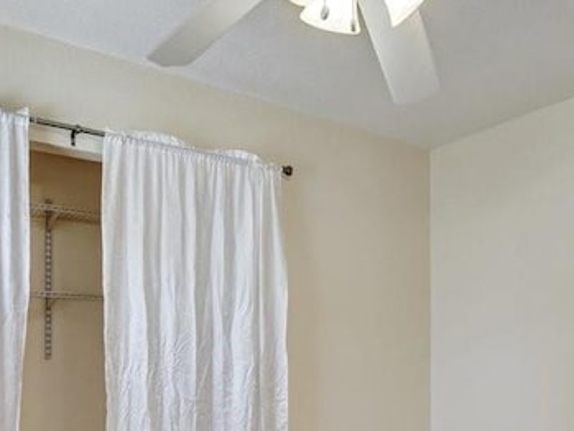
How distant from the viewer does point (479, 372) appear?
115 inches

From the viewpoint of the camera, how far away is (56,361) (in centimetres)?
267

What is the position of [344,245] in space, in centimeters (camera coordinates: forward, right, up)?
(301, 30, -16)

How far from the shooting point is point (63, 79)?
2409 millimetres

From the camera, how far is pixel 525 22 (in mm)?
2098

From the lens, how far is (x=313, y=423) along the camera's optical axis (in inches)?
108

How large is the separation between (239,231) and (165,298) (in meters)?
0.42

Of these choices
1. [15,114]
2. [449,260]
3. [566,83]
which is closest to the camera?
[15,114]

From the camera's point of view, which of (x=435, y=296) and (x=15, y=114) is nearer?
(x=15, y=114)

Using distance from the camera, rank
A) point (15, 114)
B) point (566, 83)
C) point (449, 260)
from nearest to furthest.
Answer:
point (15, 114), point (566, 83), point (449, 260)

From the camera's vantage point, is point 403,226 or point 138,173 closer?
point 138,173

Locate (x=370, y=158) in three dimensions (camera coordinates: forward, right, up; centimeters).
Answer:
(318, 45, 29)

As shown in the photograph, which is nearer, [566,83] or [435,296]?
[566,83]

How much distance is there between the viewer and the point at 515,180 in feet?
9.47

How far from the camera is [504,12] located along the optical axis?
6.71 feet

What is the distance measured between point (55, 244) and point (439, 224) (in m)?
1.96

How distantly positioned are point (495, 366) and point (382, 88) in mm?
1447

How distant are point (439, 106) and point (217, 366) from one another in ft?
5.15

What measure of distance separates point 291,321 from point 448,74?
4.23ft

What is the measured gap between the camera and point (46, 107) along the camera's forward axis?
7.75 feet

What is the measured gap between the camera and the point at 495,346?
2844mm

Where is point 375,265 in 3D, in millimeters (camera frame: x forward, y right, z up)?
(3095, 471, -267)

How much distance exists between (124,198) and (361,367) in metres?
1.43
